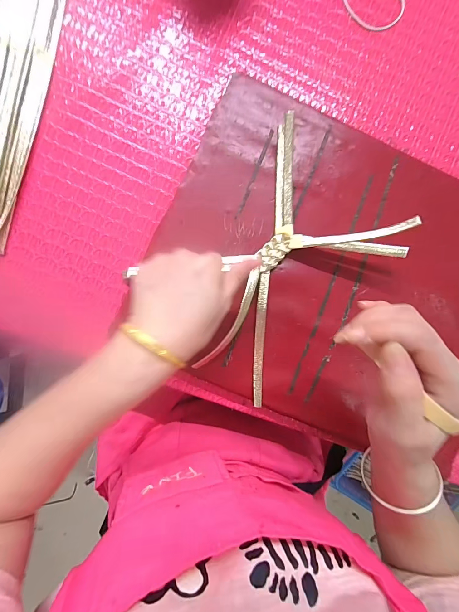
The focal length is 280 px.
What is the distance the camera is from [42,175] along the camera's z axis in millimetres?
303

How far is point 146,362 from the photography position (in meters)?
0.190

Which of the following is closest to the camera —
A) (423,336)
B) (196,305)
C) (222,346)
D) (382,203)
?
(423,336)

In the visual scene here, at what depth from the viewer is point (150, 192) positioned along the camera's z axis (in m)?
0.308

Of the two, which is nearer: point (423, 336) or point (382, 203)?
point (423, 336)

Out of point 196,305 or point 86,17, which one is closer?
point 196,305

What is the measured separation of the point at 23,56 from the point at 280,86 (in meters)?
0.268

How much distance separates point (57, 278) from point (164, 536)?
0.262 meters

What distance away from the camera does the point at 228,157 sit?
0.292 meters

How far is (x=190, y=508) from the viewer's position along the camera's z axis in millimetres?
219

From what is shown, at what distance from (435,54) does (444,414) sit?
1.323 feet

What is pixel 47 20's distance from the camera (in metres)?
0.292

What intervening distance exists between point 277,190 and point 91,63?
0.239m

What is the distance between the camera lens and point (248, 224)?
297 mm

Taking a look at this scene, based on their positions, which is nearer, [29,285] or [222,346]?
[222,346]

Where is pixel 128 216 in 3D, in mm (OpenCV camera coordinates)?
(-110, -97, 308)

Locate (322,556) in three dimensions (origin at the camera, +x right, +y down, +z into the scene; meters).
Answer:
(0.065, 0.175, 0.198)

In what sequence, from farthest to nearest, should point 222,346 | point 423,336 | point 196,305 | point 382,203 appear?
point 382,203 > point 222,346 > point 196,305 > point 423,336

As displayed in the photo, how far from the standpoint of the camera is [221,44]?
310 mm

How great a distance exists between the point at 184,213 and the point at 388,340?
222 millimetres

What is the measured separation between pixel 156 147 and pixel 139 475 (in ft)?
1.141

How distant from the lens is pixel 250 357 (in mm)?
300

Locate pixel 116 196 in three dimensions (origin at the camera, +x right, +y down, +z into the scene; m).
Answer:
(-0.122, -0.119, 0.308)
